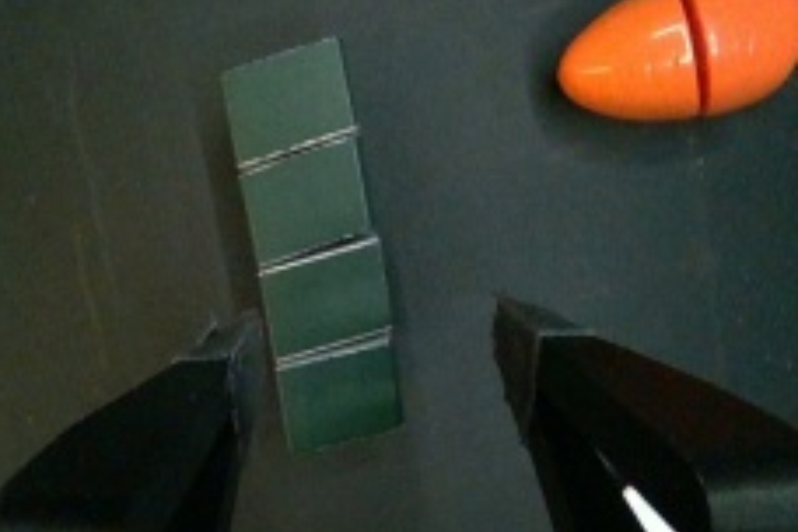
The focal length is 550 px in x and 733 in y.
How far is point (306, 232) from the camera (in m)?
0.165
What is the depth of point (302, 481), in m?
0.201
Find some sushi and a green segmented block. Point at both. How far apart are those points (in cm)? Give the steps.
Sushi: pixel (687, 43), depth ≈ 17.6 cm
Green segmented block: pixel (306, 246), depth ≈ 16.5 cm
Gap in the image plane ≈ 13.2 cm
Depth gap = 17.6 − 16.5 = 1.1 cm
Straight-line distance = √(gap in the image plane² + depth gap²) = √(13.2² + 1.1²) = 13.2 cm
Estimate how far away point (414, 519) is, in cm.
20.3
